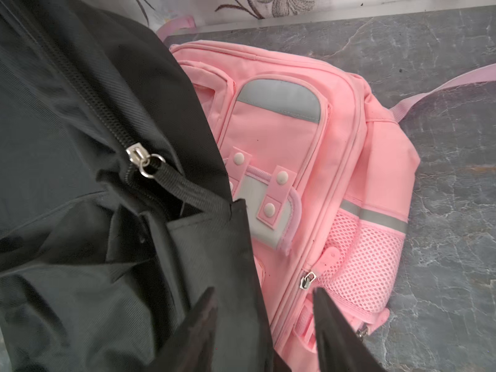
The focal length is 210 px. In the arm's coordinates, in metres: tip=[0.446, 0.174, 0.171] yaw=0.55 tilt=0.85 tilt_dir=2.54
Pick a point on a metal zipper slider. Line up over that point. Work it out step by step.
Metal zipper slider: at (307, 278)
Spot straight below the gripper: (312, 276)
Error right in the picture ≈ -0.004 m
Error up in the picture ≈ -0.002 m
Picture right, in the arm's axes = (cos(yaw), sin(yaw)) = (cos(0.55), sin(0.55)) = (0.853, 0.523)
Picture up, in the arm's axes = (-sin(yaw), cos(yaw)) = (-0.523, 0.853)
Move = error right · picture right + error up · picture up = -0.004 · (0.853, 0.523) + (-0.002) · (-0.523, 0.853) = (-0.002, -0.004) m
Target = tip + move = (0.446, 0.174) + (-0.002, -0.004) = (0.444, 0.170) m
Length of the move = √((-0.002)² + (-0.004)²) = 0.004 m
Lined up before the move (within 0.02 m)? 0.004 < 0.02, so yes
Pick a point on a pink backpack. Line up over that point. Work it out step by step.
Pink backpack: at (330, 161)
Spot straight below the gripper: (312, 276)
Error right in the picture ≈ 0.024 m
Error up in the picture ≈ 0.093 m
Picture right, in the arm's axes = (cos(yaw), sin(yaw)) = (cos(0.55), sin(0.55)) = (0.853, 0.523)
Picture up, in the arm's axes = (-sin(yaw), cos(yaw)) = (-0.523, 0.853)
Move = error right · picture right + error up · picture up = 0.024 · (0.853, 0.523) + 0.093 · (-0.523, 0.853) = (-0.028, 0.092) m
Target = tip + move = (0.446, 0.174) + (-0.028, 0.092) = (0.418, 0.266) m
Length of the move = √((-0.028)² + 0.092²) = 0.096 m
Lined up before the move (within 0.02 m)? 0.096 ≥ 0.02, so no
